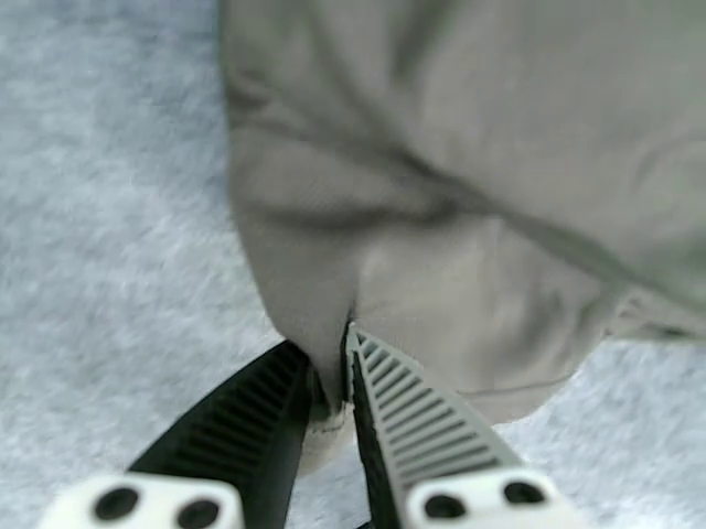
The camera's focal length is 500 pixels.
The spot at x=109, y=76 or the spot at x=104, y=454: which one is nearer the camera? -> The spot at x=109, y=76
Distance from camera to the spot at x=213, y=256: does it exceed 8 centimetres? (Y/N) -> Y
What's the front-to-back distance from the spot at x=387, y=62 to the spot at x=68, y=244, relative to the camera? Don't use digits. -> Four centimetres
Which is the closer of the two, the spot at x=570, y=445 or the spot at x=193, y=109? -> The spot at x=193, y=109
